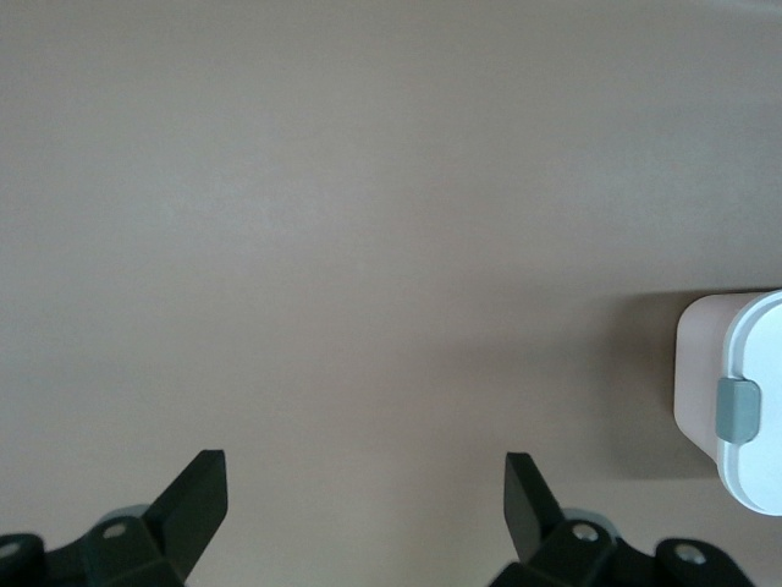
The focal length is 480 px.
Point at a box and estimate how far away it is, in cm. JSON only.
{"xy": [697, 367], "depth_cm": 55.0}
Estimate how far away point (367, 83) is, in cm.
58.3
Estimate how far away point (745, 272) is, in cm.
60.8
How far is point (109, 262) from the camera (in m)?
0.615
